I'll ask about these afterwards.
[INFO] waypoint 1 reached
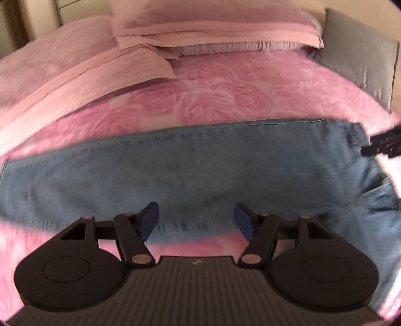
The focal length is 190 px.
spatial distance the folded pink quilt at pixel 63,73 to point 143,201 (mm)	335
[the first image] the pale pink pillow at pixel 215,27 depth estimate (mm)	439
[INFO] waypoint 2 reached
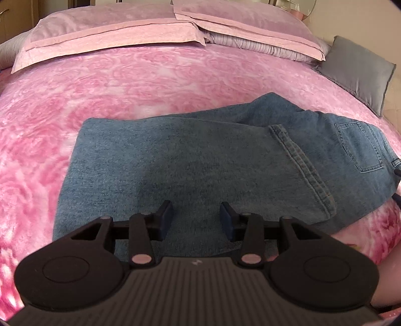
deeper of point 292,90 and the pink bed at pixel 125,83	point 292,90
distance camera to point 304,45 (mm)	698
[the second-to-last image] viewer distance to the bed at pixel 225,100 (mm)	410
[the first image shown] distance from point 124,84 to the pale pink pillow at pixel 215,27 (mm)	306
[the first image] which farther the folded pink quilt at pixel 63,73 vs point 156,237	folded pink quilt at pixel 63,73
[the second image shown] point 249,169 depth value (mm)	217
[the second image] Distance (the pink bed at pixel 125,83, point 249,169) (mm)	340
